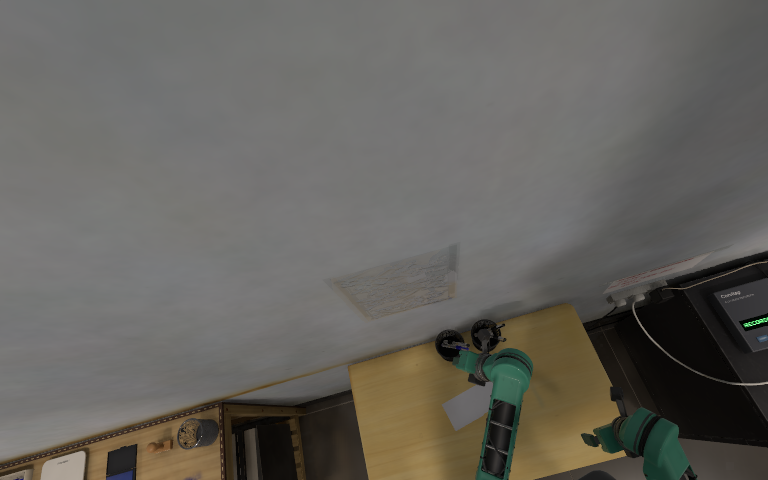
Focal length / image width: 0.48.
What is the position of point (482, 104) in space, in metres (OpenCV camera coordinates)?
(0.094, -0.129, 0.362)

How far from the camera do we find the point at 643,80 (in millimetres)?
387

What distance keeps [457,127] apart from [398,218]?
166mm

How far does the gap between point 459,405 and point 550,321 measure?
39.5 cm

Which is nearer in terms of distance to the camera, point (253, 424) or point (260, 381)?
point (260, 381)

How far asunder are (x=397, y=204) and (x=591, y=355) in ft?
3.275

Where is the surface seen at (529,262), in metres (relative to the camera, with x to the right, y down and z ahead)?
(0.312, 0.048, 0.813)

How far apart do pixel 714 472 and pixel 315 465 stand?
68.17 inches

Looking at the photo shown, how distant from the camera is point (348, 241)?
53.8 centimetres

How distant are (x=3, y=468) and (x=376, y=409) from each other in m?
1.400

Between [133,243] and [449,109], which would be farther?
[133,243]

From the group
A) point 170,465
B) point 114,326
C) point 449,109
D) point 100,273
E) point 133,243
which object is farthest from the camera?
point 170,465

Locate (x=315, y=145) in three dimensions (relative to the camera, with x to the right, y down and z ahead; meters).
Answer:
(-0.064, -0.089, 0.357)

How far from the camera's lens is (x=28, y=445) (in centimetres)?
122.8

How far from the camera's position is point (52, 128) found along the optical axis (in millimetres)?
278

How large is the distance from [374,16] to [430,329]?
3.257 ft

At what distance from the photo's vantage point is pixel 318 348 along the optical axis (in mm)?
1026

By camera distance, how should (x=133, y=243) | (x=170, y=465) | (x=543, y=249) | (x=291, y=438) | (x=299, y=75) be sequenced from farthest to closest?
(x=291, y=438), (x=170, y=465), (x=543, y=249), (x=133, y=243), (x=299, y=75)

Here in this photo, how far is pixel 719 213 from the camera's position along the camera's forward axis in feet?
2.722

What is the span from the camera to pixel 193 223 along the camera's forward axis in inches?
16.40

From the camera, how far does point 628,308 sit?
173.5 cm

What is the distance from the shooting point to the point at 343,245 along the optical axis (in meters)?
0.544

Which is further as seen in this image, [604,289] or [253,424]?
[253,424]
